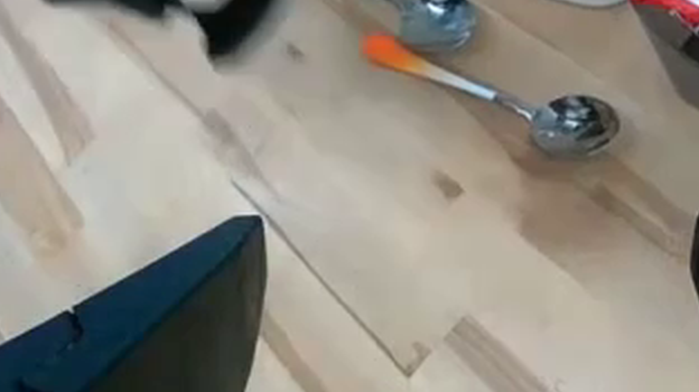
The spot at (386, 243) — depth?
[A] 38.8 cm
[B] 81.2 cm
[A] 38.8 cm
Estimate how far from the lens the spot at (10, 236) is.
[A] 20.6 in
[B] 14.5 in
[A] 20.6 in
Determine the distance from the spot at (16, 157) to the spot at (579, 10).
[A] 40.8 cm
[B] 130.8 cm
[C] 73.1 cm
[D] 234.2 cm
[A] 40.8 cm
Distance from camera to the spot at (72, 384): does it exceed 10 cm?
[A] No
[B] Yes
[A] No
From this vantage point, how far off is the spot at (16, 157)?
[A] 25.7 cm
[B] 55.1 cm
[B] 55.1 cm
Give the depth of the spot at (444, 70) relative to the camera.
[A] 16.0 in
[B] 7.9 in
[A] 16.0 in
